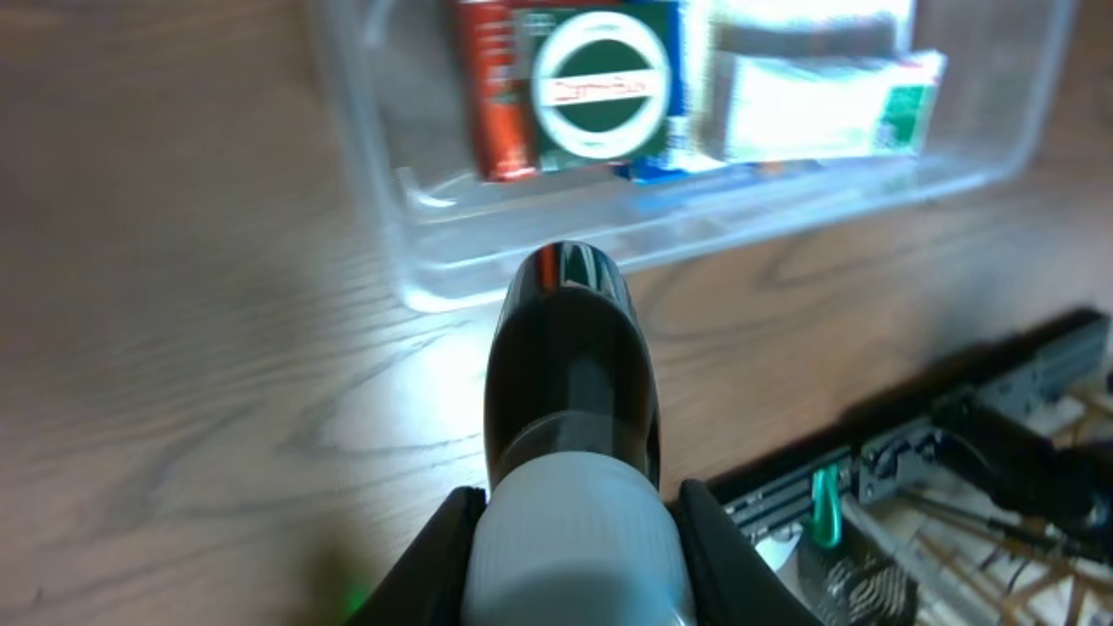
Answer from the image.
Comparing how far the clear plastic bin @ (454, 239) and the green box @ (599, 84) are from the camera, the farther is the clear plastic bin.
